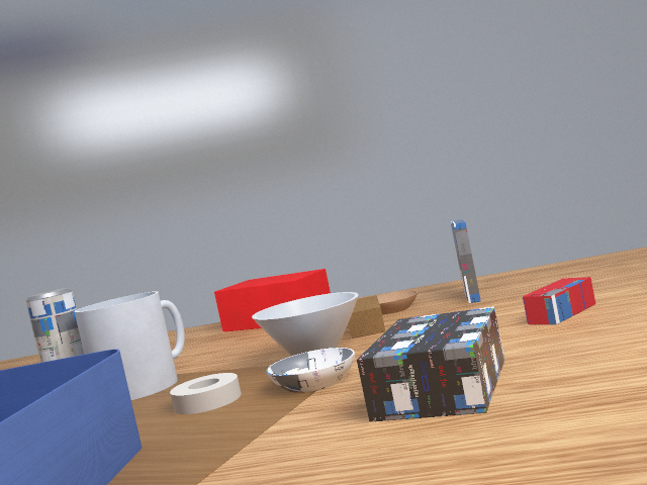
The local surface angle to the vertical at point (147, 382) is 0 degrees.
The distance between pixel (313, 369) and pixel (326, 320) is 6 cm.
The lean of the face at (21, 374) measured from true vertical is 0 degrees.
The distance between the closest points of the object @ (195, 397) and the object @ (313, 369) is 3 cm.
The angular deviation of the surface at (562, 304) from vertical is 0 degrees.
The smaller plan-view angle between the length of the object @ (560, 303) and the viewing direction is 50 degrees.
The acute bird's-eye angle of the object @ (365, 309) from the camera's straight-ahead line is 2 degrees.
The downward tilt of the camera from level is 4 degrees.
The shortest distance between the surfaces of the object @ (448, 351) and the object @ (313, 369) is 5 cm.
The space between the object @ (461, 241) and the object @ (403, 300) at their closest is 7 cm.
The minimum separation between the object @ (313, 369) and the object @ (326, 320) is 3 cm.
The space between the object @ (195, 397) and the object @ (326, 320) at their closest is 7 cm.
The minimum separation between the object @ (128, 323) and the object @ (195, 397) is 8 cm.
